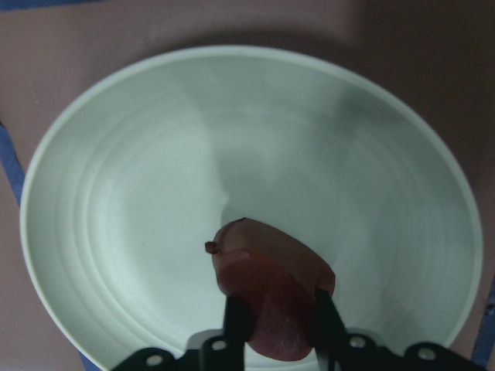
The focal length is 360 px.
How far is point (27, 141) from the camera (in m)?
0.182
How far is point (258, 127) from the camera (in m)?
0.161
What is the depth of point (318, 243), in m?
0.185
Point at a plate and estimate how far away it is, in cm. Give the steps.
Position in the image: (196, 139)
Edge pixels: (21, 215), (469, 189)
Size in pixels = sqrt((469 - 21)**2 + (215 - 189)**2) = 449 px
True size ~ 20.3 cm
Depth = focal length * true size / size in pixels = 360 * 20.3 / 449 = 16.3 cm
